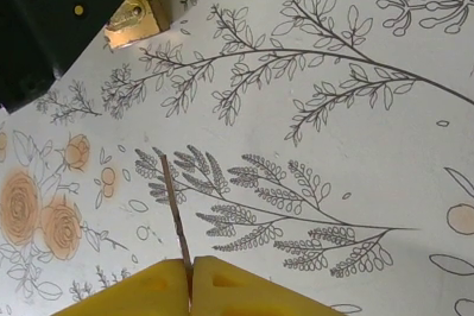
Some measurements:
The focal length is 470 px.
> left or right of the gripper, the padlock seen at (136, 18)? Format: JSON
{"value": "left"}
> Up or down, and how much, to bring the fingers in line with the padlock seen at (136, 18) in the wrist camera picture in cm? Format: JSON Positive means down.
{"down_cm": -2.2}
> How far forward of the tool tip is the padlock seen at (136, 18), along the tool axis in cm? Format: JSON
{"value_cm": 12.4}
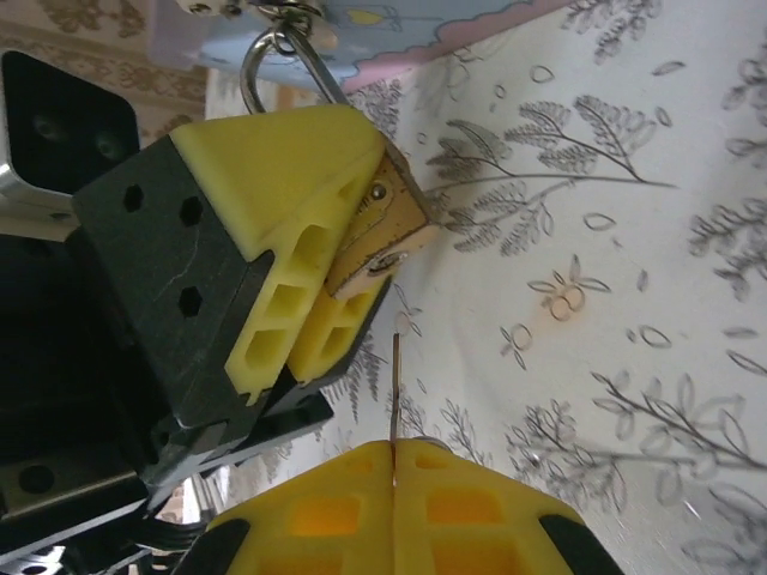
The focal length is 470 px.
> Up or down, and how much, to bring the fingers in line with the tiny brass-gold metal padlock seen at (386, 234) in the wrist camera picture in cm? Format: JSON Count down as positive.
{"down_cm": -4.0}
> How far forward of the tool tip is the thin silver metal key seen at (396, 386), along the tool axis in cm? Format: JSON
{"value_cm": 5.1}
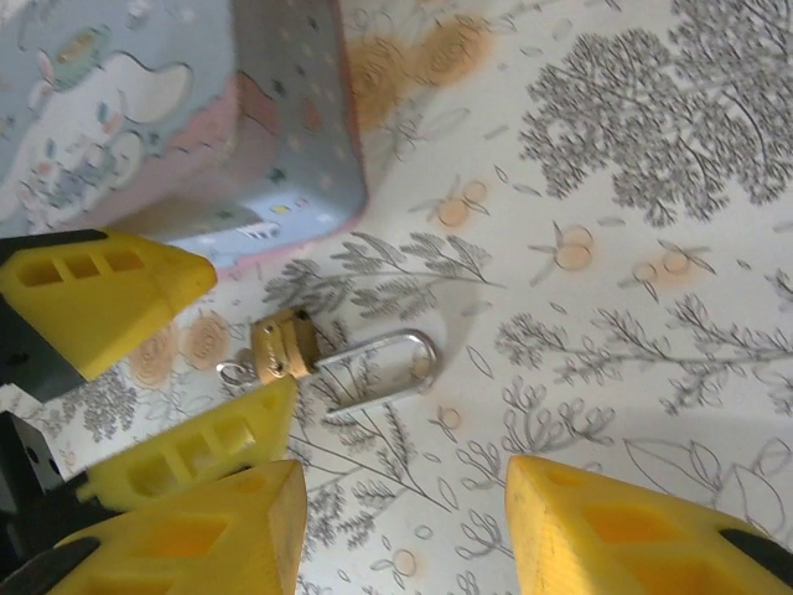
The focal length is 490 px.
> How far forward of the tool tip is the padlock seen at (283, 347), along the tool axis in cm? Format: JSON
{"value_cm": 10.2}
